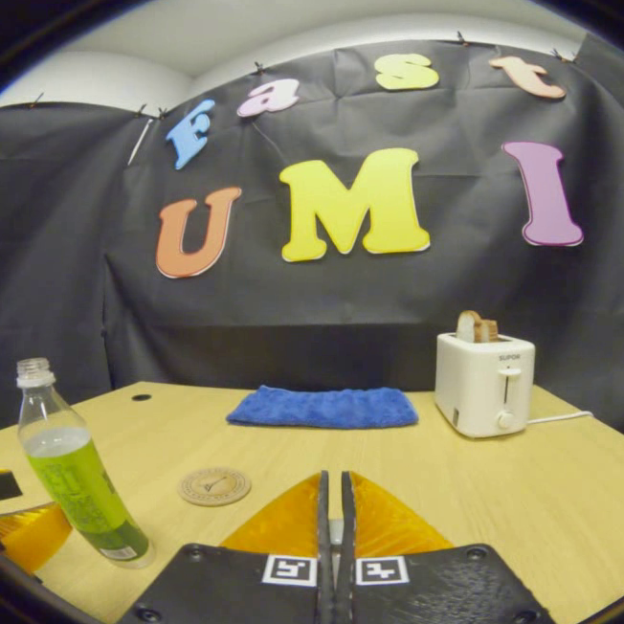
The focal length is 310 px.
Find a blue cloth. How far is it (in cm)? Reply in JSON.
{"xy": [323, 409], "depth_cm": 55.7}
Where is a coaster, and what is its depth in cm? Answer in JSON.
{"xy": [214, 485], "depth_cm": 30.1}
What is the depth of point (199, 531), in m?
0.216
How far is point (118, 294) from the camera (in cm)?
87.0
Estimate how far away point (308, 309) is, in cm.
70.9
